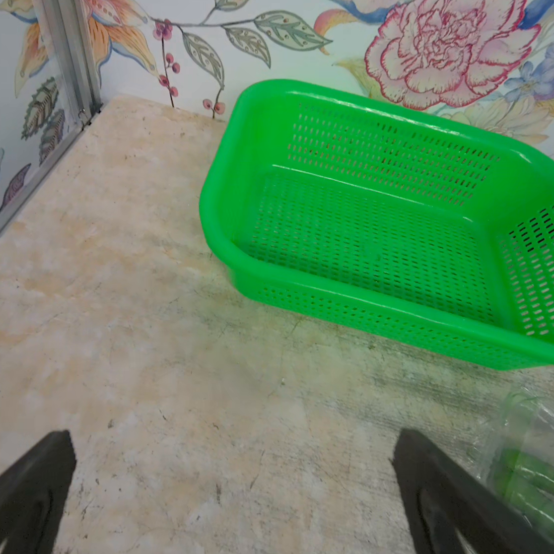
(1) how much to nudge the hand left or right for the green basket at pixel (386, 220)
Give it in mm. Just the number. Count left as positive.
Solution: -191
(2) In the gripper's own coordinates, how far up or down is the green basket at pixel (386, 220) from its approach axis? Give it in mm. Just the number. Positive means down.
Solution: 58
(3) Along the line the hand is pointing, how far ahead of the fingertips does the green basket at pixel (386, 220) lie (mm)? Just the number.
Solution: 335
